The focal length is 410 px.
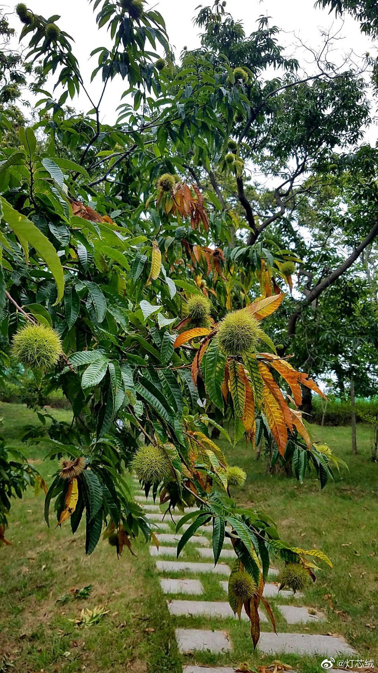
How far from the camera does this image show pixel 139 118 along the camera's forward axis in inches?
95.2

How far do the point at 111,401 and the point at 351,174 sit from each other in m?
5.99

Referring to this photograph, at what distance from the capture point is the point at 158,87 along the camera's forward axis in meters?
2.24

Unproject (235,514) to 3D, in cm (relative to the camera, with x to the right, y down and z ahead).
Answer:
(13, 48, 111)

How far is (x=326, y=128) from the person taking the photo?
19.9 ft

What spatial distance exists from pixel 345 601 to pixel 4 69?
630 centimetres

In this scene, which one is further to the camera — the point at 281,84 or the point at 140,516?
the point at 281,84

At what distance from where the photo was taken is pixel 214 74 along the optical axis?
7.45 feet

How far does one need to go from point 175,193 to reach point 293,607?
3100 mm

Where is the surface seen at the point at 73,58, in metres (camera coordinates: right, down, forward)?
(-0.56, -1.36, 2.02)

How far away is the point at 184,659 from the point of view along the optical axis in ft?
7.57

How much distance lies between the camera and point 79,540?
4.15m

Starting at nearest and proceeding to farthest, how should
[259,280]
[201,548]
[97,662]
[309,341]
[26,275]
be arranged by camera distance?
[26,275] → [259,280] → [97,662] → [201,548] → [309,341]

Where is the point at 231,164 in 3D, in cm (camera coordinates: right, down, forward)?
(29, -118, 283)

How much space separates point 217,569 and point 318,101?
19.9ft

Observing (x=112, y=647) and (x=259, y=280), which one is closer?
(x=259, y=280)

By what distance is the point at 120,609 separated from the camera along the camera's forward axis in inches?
109

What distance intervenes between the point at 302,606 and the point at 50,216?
336cm

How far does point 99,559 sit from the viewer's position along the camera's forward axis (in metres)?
3.63

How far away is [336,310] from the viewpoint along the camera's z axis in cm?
632

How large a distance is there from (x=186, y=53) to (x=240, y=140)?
1.40 metres

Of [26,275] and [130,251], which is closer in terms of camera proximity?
[26,275]

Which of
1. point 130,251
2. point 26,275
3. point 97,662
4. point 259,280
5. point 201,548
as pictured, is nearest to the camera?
point 26,275
